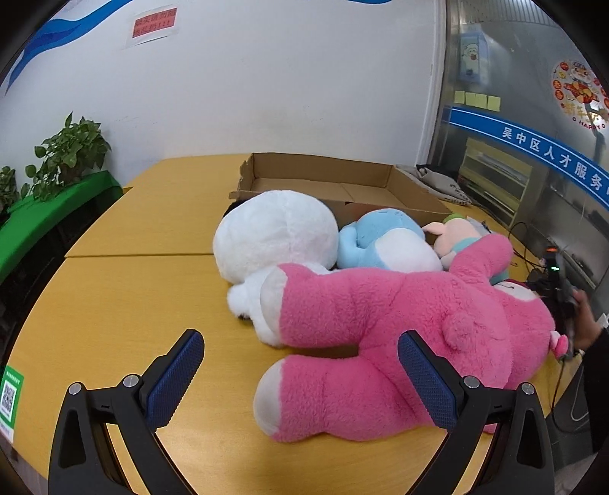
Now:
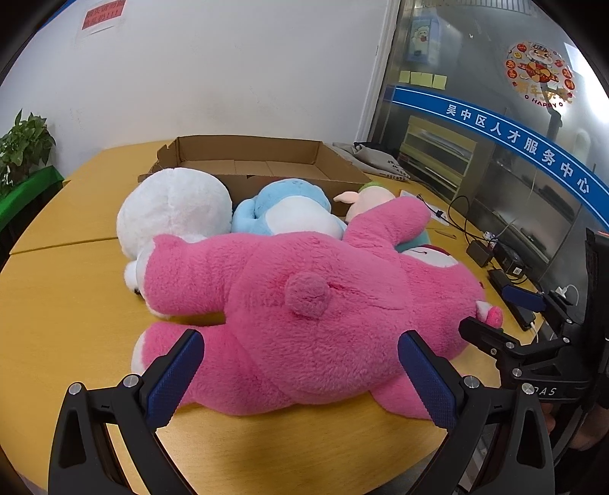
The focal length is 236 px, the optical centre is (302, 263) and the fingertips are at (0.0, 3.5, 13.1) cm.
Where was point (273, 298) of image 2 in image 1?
[431, 335]
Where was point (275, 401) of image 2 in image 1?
[406, 424]
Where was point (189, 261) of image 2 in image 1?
[331, 296]
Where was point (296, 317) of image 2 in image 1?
[450, 351]
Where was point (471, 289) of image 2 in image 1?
[546, 320]
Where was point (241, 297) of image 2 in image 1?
[393, 334]
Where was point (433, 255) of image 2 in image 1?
[519, 290]
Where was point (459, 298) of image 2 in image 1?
[539, 329]
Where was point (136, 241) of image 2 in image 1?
[246, 265]
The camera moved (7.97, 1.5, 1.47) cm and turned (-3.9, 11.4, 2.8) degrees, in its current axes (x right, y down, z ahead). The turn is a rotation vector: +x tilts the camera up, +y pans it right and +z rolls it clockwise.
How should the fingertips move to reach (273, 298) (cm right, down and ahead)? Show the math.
Match in image 1: (431, 335)
Lens distortion: too large to triangulate
Estimated depth: about 14.0 cm
Right of the camera = (x - centre x) * depth / focal length = (273 - 302) * 14.0 / 236 = -1.7 cm
Down from the camera = (y - centre y) * depth / focal length = (298 - 263) * 14.0 / 236 = 2.1 cm
From the fingertips = (right, down, depth) - fingertips = (-1.7, 2.1, 14.0) - (0.0, 3.5, 13.1) = (-1.7, -1.4, 0.9) cm
Between the fingers? maybe
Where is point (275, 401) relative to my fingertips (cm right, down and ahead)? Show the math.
Match in image 1: (406, 424)
Lens distortion: too large to triangulate
Estimated depth: about 15.0 cm
Right of the camera: about -1.9 cm
Down from the camera: about 10.0 cm
From the fingertips = (right, down, depth) - fingertips = (-1.9, 10.0, 15.0) - (0.0, 3.5, 13.1) = (-1.9, 6.5, 1.9) cm
Between the fingers? no
